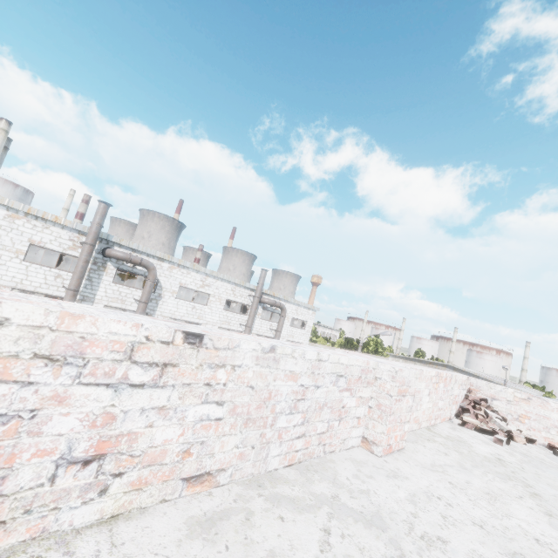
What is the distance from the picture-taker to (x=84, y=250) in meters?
16.2

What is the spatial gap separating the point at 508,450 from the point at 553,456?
1.09 m

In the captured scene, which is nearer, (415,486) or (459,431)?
(415,486)

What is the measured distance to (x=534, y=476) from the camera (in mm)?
3141

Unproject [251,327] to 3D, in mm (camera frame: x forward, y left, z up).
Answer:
(25312, 2492, -4390)

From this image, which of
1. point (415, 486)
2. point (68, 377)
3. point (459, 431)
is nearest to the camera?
point (68, 377)

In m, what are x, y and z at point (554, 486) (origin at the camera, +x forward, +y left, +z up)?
(2.98, -2.94, -2.22)

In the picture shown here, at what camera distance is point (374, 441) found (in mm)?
2559

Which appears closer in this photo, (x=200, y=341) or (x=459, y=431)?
(x=200, y=341)

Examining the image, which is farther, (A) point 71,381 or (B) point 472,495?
(B) point 472,495

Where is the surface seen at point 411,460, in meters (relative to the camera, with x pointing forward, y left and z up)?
(2.63, -1.25, -1.71)

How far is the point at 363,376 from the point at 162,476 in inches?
71.4

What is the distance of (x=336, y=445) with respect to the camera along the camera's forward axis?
2334 millimetres

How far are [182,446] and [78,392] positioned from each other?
0.57m

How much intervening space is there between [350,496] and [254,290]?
25138mm

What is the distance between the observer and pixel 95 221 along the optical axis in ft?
53.8

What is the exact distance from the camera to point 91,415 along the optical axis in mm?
1070

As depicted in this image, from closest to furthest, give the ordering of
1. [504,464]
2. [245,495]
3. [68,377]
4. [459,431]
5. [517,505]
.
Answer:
[68,377] < [245,495] < [517,505] < [504,464] < [459,431]

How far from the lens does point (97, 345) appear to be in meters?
1.06

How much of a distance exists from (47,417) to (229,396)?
78 cm

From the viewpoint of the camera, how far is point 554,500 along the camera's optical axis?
259 centimetres

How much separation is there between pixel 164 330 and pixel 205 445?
675 mm

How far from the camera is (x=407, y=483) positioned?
7.07 ft
